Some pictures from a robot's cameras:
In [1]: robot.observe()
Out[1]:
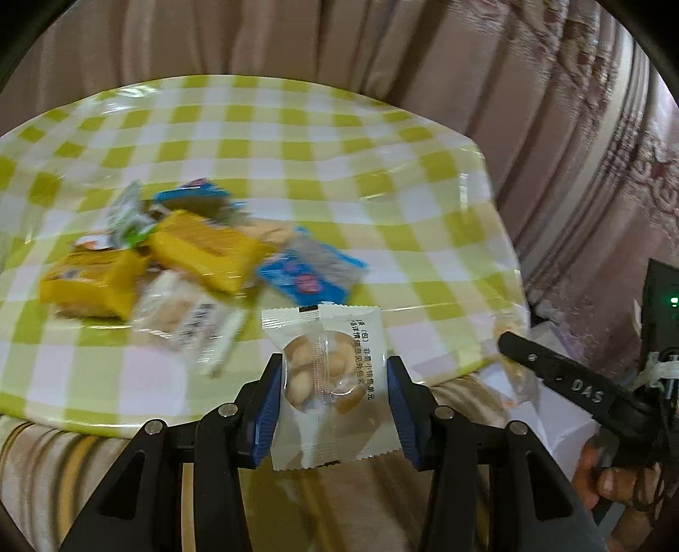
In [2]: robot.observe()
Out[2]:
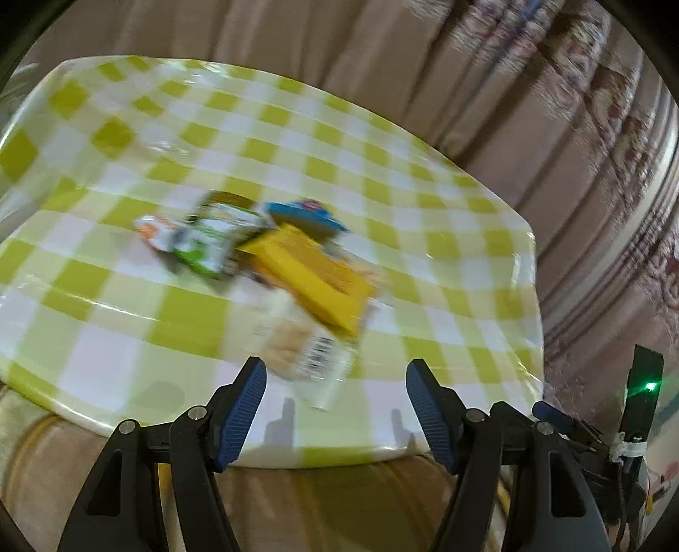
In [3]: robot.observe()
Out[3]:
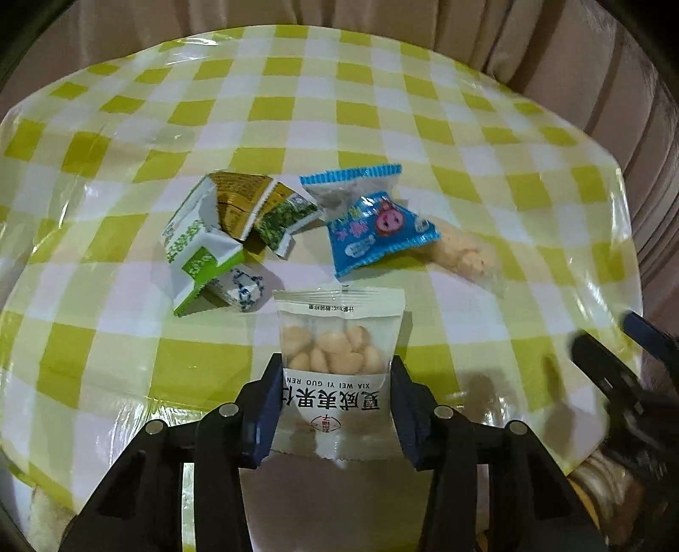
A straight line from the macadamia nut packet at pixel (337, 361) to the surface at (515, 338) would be 0.140m long.
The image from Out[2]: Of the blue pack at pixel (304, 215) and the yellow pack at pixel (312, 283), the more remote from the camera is the blue pack.
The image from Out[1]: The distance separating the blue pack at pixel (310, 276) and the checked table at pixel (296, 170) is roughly 0.260m.
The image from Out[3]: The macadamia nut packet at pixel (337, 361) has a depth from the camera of 0.106m.
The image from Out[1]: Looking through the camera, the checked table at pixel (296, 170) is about 0.394m away.
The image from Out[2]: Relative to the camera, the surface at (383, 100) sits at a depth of 0.476m.
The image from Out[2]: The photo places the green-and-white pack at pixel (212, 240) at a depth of 0.193m.
